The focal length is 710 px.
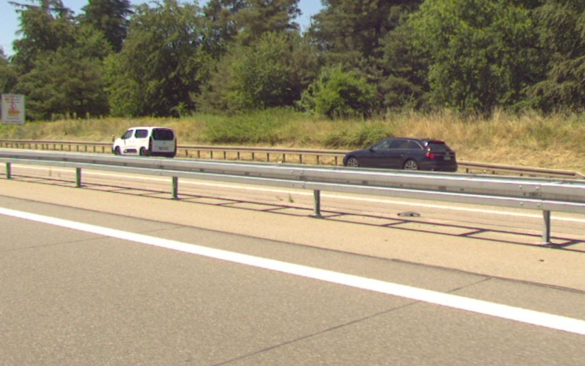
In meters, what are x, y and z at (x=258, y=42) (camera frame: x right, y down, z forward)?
(-3.37, -13.97, 72.33)

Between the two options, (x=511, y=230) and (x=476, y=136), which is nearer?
(x=511, y=230)

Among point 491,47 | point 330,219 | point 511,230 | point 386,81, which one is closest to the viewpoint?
point 511,230

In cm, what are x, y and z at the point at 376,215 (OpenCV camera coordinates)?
(140, 53, 1164)

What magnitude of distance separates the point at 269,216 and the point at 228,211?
113 cm

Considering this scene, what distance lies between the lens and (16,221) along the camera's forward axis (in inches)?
459

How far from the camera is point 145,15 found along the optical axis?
79.4 metres

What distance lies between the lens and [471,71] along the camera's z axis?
145 feet

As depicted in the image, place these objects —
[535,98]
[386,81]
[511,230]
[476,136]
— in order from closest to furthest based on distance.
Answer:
[511,230]
[476,136]
[535,98]
[386,81]

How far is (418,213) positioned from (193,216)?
3.71 meters

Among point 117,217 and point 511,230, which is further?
point 117,217

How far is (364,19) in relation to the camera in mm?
61114

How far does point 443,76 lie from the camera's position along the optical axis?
4698cm

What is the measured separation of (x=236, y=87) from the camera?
60.0 meters

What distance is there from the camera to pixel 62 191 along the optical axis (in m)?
16.9

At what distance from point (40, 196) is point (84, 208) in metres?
2.80

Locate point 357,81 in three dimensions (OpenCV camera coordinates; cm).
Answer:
(524, -788, 5590)

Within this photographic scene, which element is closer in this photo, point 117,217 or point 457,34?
point 117,217

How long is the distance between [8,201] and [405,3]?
54.7m

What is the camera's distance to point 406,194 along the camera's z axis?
9279 mm

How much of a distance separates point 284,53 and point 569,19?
28.3 metres

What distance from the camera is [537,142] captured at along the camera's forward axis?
3060 centimetres

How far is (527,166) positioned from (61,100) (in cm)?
6269
